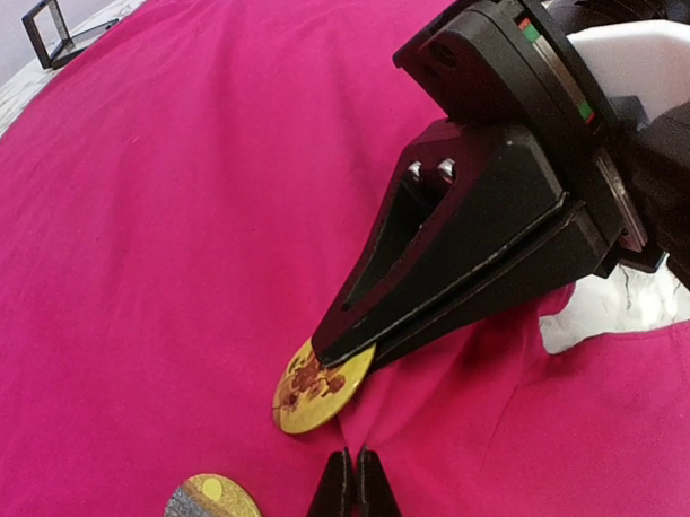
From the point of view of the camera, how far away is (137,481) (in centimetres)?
11.2

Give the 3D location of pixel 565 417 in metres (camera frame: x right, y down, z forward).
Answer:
(0.083, 0.059, 0.118)

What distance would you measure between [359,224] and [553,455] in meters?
0.124

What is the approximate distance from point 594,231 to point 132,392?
16.8cm

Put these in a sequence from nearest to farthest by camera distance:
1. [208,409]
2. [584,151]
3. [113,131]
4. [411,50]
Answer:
[584,151] → [411,50] → [208,409] → [113,131]

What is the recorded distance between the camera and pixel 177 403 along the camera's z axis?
128 mm

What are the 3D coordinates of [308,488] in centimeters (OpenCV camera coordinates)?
(-1.2, 7.6, 11.0)

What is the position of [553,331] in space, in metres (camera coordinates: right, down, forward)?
(0.087, 0.030, 0.140)

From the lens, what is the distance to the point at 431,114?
20.3 centimetres

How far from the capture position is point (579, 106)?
7.5cm

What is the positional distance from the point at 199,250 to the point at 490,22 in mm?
145

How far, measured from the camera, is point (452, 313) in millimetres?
93

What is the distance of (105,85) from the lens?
0.254m

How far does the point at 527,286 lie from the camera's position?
8.9 cm

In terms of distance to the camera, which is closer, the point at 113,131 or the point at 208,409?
the point at 208,409

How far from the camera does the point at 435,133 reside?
11.6cm

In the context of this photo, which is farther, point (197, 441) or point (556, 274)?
point (197, 441)

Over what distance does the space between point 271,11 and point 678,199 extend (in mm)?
356

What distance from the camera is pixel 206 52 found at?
26.2 cm

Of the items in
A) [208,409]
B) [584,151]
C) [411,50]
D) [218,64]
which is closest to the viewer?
[584,151]

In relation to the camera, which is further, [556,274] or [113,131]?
[113,131]

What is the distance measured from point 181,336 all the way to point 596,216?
15.0 cm

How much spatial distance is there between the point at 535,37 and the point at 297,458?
0.141m
